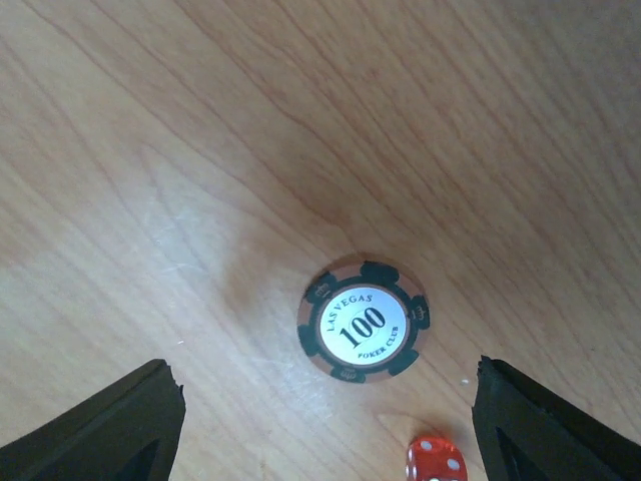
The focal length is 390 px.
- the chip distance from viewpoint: 12 centimetres
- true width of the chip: 4 centimetres
